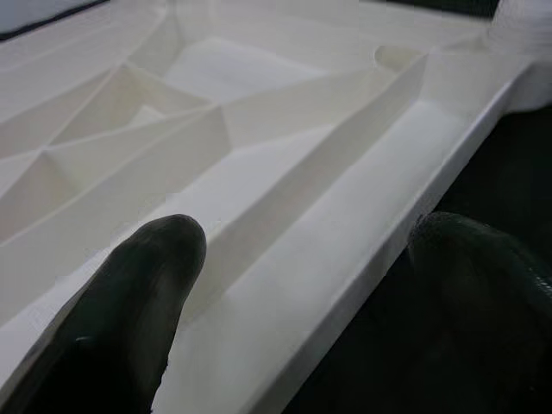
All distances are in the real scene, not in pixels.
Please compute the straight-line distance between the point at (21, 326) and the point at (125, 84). about 14.8 cm
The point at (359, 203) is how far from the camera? about 16.6 cm
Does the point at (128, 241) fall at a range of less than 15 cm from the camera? yes
